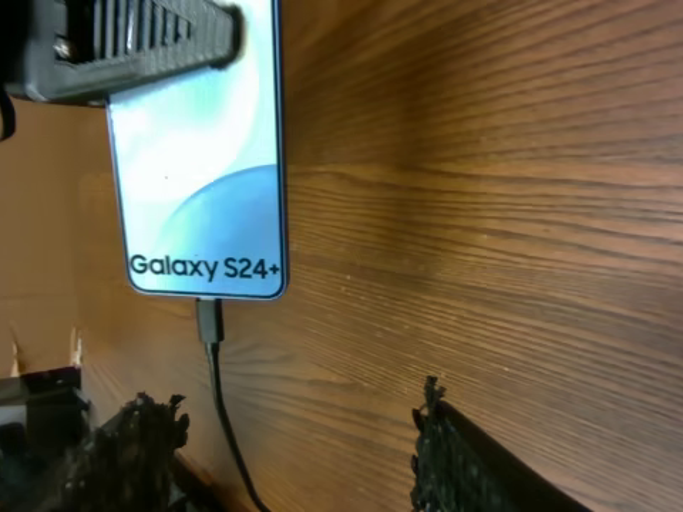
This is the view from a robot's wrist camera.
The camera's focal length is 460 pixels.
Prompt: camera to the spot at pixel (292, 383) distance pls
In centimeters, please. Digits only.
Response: 40.8

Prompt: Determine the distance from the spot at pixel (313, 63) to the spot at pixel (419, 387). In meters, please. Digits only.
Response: 0.261

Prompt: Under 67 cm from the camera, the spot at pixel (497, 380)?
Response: Yep.

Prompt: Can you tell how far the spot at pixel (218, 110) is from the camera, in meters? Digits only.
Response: 0.178

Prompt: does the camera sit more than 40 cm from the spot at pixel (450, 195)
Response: Nope.

